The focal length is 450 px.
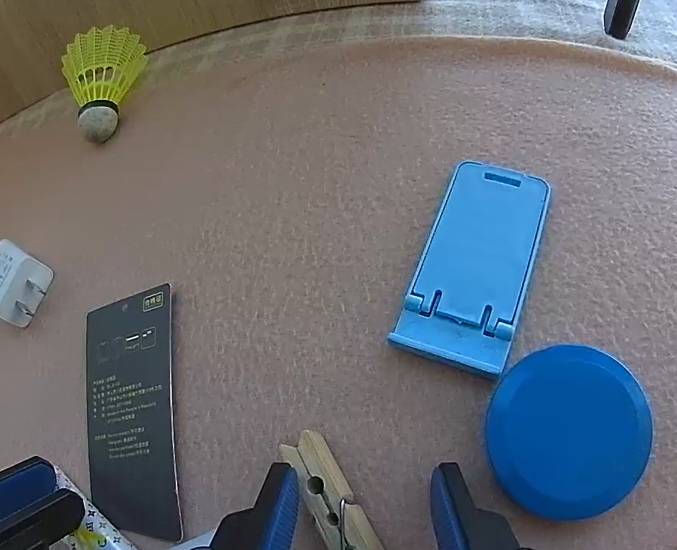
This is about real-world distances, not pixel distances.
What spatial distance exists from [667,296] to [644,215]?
0.032 metres

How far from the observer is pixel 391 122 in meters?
0.183

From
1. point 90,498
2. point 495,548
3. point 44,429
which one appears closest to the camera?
point 495,548

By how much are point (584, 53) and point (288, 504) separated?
230 millimetres

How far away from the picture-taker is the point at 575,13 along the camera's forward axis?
20.2 cm

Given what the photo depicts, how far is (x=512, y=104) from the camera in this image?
172mm

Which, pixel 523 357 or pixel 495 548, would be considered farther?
pixel 523 357

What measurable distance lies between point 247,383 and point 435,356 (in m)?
0.064

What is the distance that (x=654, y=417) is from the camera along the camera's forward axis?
4.15 inches

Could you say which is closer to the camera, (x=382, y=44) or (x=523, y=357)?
(x=523, y=357)

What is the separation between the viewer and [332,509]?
0.381 feet

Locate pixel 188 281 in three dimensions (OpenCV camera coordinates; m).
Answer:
(-0.060, 0.001, 0.174)

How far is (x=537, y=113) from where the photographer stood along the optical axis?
0.167 m

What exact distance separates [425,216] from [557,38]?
0.137 meters

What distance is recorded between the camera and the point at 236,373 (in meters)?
0.149

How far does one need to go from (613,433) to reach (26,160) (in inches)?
15.84

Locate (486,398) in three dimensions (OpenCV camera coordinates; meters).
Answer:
(0.044, 0.035, 0.123)

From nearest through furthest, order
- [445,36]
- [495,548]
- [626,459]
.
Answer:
1. [495,548]
2. [626,459]
3. [445,36]

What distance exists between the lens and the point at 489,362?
12.4 centimetres

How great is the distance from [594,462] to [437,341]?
0.059 m

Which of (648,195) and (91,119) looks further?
(91,119)

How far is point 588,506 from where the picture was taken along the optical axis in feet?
0.298

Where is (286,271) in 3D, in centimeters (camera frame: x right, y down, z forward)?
(-1.9, -0.1, 16.2)
